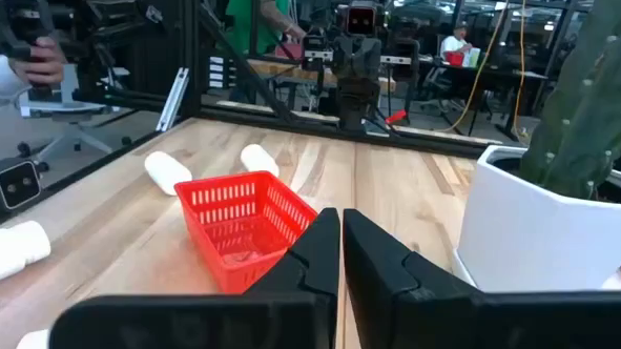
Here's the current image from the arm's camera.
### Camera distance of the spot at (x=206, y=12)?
684 millimetres.

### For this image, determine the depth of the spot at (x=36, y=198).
395 millimetres.

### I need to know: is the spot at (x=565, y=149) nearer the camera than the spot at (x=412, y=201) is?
Yes.

